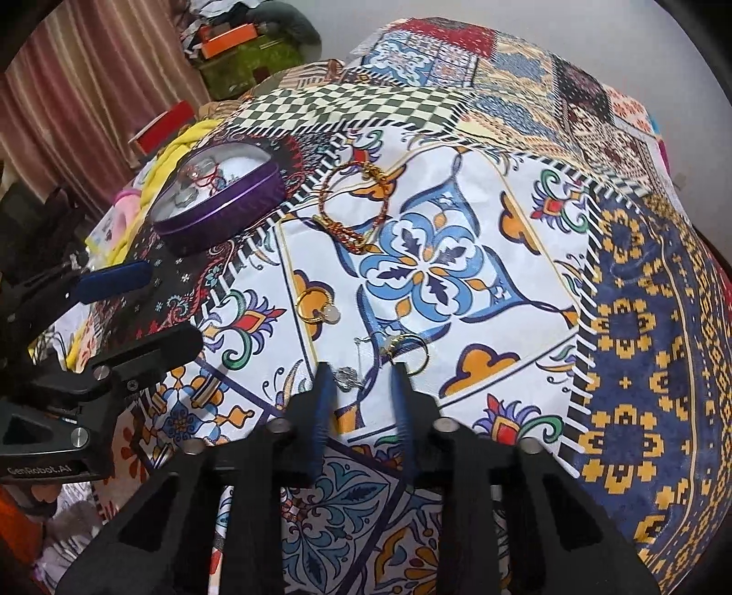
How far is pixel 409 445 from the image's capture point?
7.4cm

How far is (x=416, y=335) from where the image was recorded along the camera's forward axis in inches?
5.16

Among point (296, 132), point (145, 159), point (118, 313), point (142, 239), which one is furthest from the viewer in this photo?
point (145, 159)

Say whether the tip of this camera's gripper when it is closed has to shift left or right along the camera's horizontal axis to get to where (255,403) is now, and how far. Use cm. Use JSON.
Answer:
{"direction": "left", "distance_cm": 4.8}

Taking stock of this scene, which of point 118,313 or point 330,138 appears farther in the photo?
point 330,138

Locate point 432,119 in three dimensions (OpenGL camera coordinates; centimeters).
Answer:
(6.0, 14.5, -18.4)

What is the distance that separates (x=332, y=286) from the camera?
0.149 m

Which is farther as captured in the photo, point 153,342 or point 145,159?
point 145,159

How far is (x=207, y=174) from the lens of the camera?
192 mm

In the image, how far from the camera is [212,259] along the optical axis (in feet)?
0.550

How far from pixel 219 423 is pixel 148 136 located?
1.186 metres

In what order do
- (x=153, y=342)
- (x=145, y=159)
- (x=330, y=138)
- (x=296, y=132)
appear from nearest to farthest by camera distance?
(x=153, y=342) → (x=330, y=138) → (x=296, y=132) → (x=145, y=159)

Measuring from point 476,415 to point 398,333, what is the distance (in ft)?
0.175

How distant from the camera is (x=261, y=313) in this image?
146 millimetres

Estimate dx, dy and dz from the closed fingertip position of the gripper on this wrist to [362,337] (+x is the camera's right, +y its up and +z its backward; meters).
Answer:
(0.002, 0.020, -0.004)

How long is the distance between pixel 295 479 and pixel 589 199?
0.221 m

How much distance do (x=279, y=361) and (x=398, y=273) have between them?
0.076 meters

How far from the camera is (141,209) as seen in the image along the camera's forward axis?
38.2 centimetres

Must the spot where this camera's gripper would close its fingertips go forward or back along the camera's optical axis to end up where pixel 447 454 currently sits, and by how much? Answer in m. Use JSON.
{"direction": "back", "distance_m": 0.061}

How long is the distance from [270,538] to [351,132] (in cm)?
24.3

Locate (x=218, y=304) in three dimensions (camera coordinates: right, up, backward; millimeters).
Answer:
(-79, -1, -150)

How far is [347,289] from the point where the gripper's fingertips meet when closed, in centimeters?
4.7

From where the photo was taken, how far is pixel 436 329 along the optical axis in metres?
0.132

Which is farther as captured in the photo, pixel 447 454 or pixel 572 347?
pixel 572 347

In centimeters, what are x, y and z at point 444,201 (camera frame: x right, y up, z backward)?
(5.3, 6.1, -15.8)

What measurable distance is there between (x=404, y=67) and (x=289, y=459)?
1.912 feet

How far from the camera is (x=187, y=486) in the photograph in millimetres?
47
